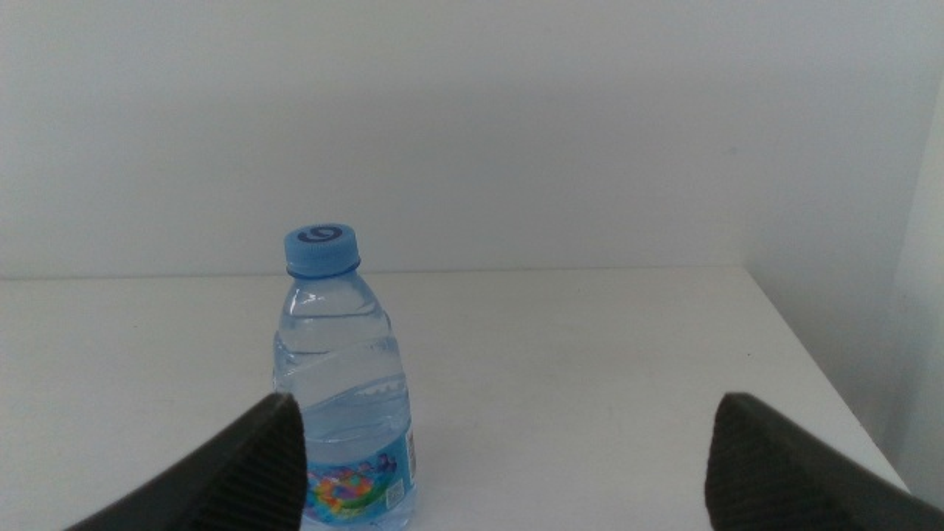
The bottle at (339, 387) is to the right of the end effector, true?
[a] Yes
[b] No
b

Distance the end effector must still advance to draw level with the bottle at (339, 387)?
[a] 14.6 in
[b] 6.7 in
b

